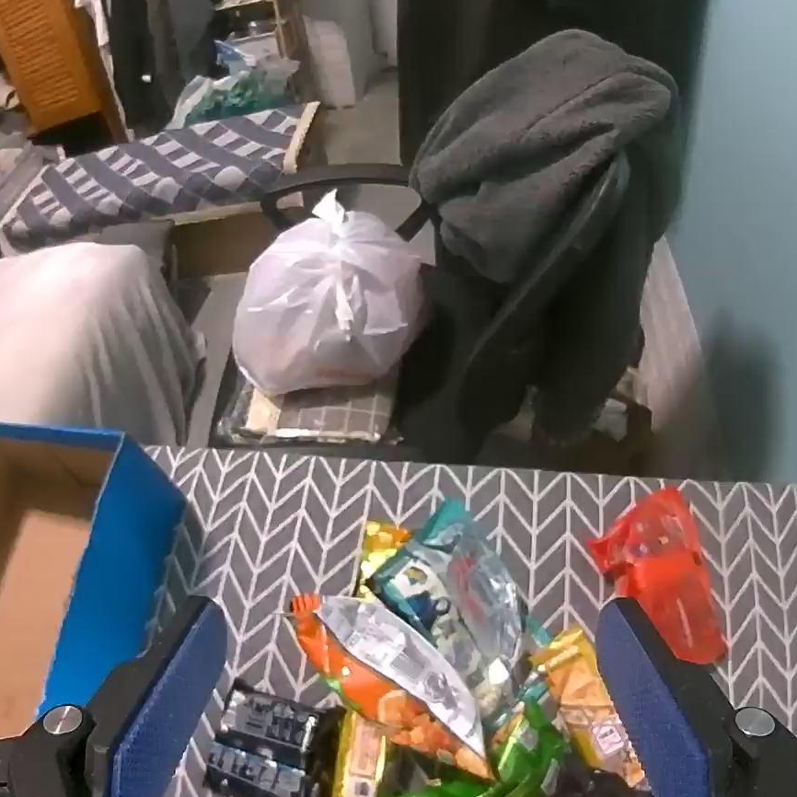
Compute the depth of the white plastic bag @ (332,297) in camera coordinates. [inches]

27.2 in

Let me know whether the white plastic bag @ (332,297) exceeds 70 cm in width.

No

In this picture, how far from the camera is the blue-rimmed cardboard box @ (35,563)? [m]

0.457 m

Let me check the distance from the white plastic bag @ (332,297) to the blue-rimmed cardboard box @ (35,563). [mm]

468 mm

